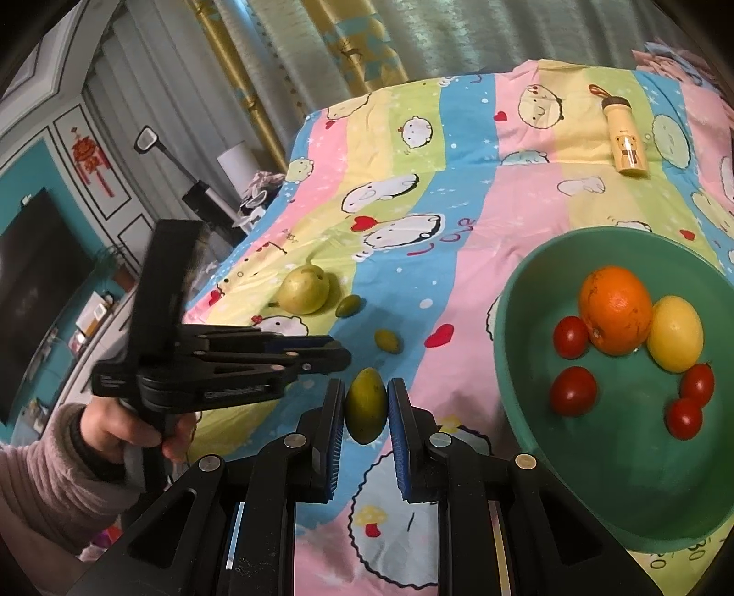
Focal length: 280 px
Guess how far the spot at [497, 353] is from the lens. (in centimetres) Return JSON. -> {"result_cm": 11.4}
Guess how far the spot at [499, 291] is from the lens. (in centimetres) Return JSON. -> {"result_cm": 21.6}
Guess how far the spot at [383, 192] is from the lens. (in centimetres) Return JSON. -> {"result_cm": 50.9}
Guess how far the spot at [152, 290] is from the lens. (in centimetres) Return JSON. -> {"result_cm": 11.5}
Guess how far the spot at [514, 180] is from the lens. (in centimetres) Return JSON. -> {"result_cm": 36.2}
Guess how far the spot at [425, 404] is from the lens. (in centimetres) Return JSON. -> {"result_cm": 18.8}
